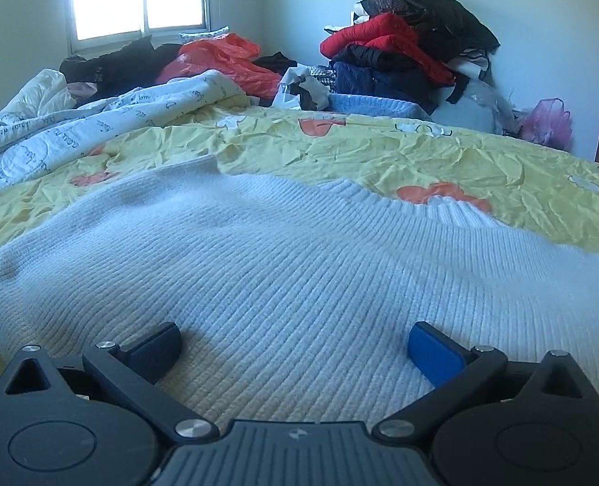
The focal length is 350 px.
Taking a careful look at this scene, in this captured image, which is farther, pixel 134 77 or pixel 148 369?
pixel 134 77

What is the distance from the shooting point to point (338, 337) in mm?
138

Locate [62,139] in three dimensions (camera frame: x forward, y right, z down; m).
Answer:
(0.484, -0.415, -0.182)

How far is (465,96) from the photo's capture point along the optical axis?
1.518m

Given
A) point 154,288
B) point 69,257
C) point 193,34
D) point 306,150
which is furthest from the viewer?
point 193,34

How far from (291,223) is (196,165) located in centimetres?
15.7

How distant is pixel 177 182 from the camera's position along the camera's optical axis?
31.1 cm

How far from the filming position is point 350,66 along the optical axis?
1.532 m

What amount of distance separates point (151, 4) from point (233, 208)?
247.6cm

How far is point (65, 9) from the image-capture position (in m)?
1.395

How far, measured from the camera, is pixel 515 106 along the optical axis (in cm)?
172.3

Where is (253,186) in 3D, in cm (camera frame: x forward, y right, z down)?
(29.4, -3.9, -4.9)

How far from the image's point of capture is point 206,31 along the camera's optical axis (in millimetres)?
2229

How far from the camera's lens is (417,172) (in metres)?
0.381

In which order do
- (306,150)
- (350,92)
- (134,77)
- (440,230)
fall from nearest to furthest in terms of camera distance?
1. (440,230)
2. (306,150)
3. (134,77)
4. (350,92)

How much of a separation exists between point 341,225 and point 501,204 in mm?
192

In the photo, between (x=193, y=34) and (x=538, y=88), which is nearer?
(x=538, y=88)

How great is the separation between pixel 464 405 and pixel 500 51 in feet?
7.654

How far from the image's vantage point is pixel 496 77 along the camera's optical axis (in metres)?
1.738

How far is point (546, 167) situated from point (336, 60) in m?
1.514

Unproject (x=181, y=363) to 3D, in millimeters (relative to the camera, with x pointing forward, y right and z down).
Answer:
(115, -43, 44)

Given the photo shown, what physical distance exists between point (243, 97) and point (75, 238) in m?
0.681

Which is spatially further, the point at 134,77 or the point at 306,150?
the point at 134,77
